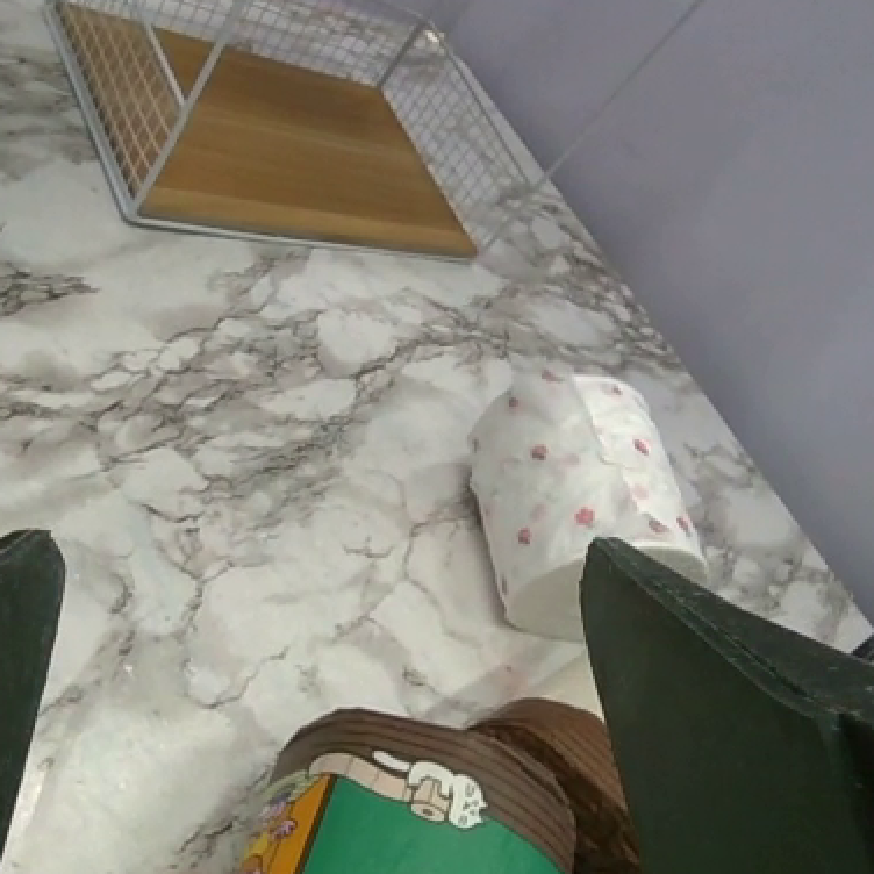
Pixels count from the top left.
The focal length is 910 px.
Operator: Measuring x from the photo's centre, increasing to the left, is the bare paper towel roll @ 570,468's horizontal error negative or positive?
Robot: negative
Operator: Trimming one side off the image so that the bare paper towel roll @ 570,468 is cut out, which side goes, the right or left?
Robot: right
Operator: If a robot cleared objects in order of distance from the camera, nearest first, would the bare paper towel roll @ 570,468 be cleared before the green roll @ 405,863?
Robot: no
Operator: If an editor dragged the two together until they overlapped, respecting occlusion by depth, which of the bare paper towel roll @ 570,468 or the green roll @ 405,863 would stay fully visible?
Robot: the green roll
